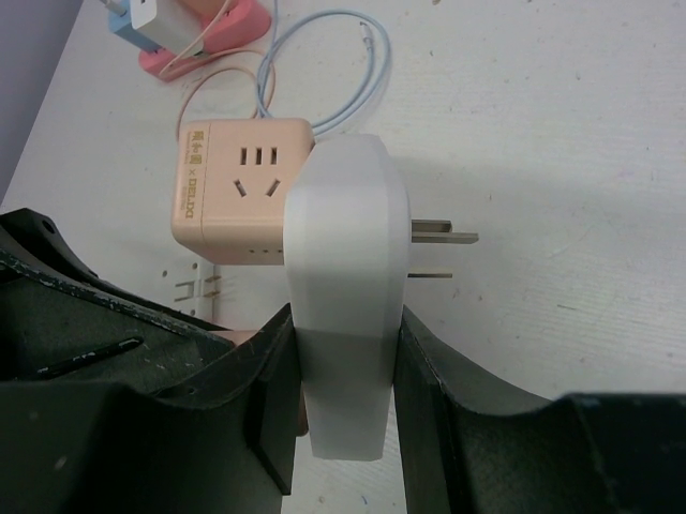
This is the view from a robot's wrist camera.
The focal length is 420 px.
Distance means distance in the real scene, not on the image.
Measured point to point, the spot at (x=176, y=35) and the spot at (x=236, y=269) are 22.3 cm apart.
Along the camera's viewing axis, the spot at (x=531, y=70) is 27.9 cm out.
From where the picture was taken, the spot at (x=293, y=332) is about 11.9 cm away.
